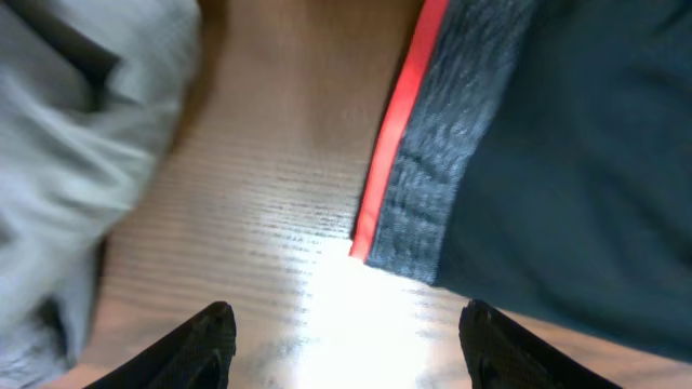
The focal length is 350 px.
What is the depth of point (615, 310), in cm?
20.3
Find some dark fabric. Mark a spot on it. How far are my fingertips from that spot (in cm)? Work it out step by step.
Where the fingertips would meet: pixel (344, 319), depth ≈ 9.5 cm
Dark fabric: pixel (483, 25), depth ≈ 15.8 cm
Forward = object depth - fingertip depth = 15.8 - 9.5 = 6.3 cm
Right of the fingertips ≈ 6.3 cm
Down from the fingertips ≈ -11.1 cm
Distance = sqrt(forward^2 + right^2 + down^2) = sqrt(6.3^2 + 6.3^2 + (-11.1)^2) = 14.2 cm
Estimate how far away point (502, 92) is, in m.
0.167
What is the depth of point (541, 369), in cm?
5.9
